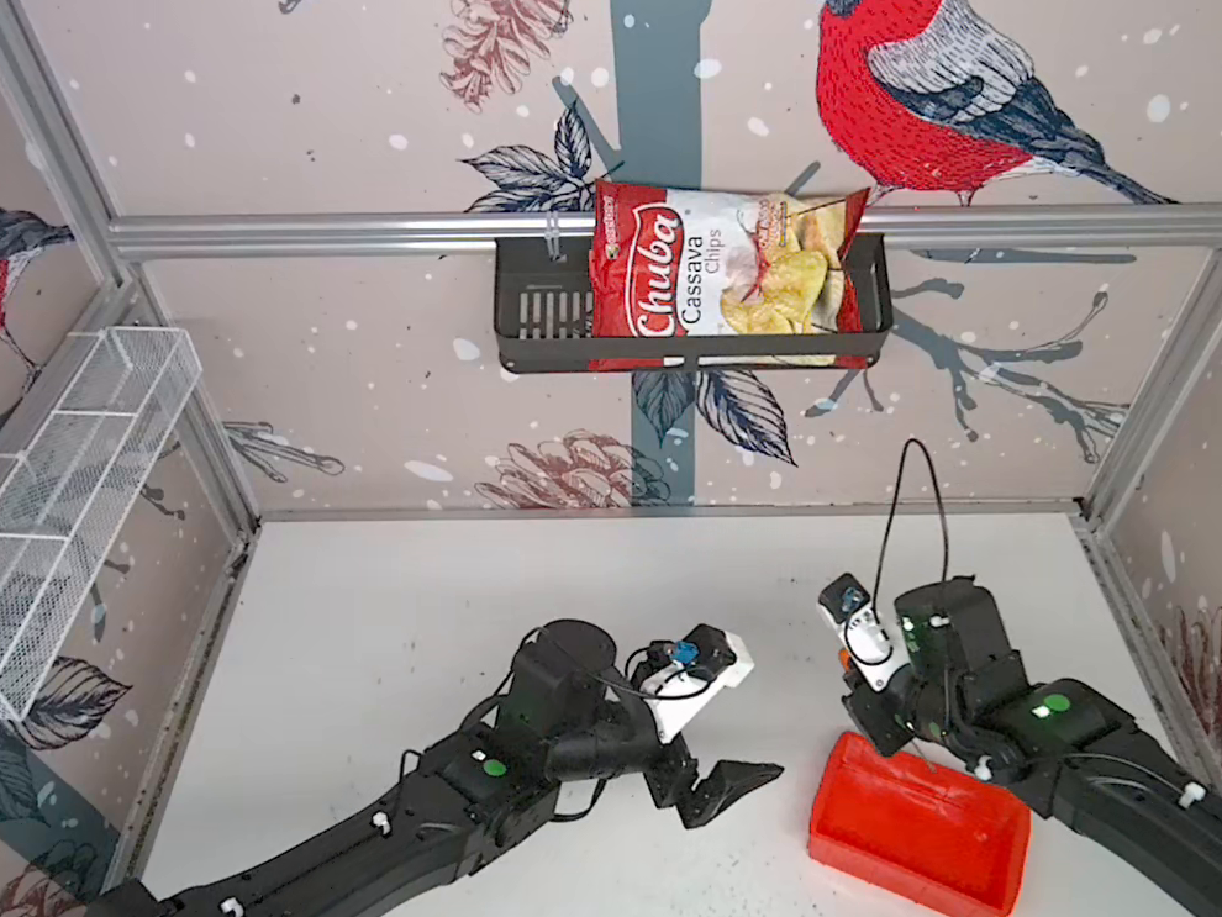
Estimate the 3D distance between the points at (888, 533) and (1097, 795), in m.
0.248
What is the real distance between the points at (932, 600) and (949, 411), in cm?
62.2
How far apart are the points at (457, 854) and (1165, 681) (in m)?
0.957
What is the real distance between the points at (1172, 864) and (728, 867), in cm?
47.5
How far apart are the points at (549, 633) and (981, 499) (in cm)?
87.3
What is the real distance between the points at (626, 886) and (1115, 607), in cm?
72.8
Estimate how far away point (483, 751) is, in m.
0.616
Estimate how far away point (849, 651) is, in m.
0.709
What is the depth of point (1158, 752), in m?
0.547
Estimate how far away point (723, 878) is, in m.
0.908
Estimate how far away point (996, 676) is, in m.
0.619
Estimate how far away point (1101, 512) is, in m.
1.254
